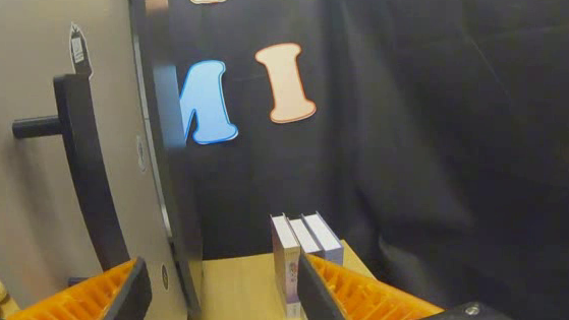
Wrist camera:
### Depth to the spot at <493, 6>, please.
(A) 222 mm (B) 373 mm (C) 627 mm (D) 1053 mm
C

### What is the Euclidean distance between the spot at <364, 110> and the spot at <349, 204>?
(A) 390 mm (B) 251 mm
A

### Judge whether the spot at <349, 204> lies more than 2000 mm away from the camera.
(A) Yes (B) No
B

### Tell me the distance between the camera and the spot at <250, 152>.
(A) 649 mm (B) 1144 mm
B

### Taking the spot at <116, 49> as the closer one, how much farther is the spot at <497, 240>?
(A) 218 mm (B) 306 mm (C) 431 mm (D) 607 mm
C

